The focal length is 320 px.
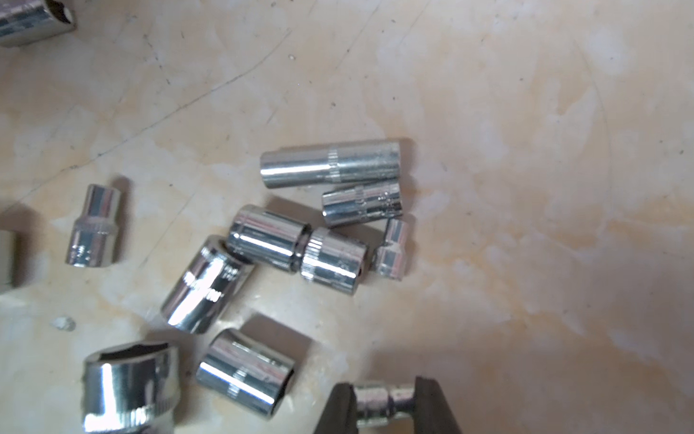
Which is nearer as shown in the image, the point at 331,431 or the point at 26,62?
the point at 331,431

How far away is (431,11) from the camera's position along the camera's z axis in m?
0.116

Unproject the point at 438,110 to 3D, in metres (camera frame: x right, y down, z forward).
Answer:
(0.033, -0.036, 0.113)

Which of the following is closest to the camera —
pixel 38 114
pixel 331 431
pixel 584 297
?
pixel 331 431

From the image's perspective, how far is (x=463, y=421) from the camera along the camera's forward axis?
10.3 cm

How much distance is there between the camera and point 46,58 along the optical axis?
13.9cm

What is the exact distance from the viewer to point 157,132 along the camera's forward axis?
129mm

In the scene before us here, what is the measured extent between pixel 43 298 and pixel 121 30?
0.319ft

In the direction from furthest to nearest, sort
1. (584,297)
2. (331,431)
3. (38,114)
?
(38,114) → (584,297) → (331,431)

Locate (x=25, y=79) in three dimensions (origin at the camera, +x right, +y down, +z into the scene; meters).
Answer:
(-0.122, -0.049, 0.139)

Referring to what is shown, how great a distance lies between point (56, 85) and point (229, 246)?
0.096 m

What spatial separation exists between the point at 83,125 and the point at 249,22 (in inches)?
2.86

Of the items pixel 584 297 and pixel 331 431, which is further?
pixel 584 297

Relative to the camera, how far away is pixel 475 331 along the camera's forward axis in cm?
10.4

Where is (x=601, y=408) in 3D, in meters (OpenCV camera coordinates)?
(0.084, 0.059, 0.096)

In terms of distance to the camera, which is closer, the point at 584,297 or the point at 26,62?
the point at 584,297

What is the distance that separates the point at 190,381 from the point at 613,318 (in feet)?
0.481

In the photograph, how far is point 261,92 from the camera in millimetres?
124

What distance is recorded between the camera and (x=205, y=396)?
0.384ft

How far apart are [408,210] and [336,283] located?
35 millimetres

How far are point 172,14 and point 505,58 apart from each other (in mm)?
126

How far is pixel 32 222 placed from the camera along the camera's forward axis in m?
0.133

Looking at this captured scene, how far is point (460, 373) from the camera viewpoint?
104 millimetres
